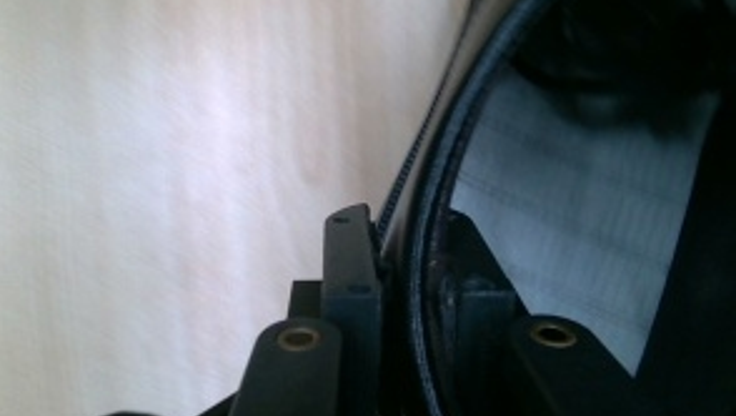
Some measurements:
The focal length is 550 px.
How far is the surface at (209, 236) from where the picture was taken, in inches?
6.3
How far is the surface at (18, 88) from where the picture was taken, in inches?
6.4
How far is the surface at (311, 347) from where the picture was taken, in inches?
2.7
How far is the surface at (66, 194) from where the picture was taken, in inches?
6.3
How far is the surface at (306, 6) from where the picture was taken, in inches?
6.5
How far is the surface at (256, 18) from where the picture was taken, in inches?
6.5
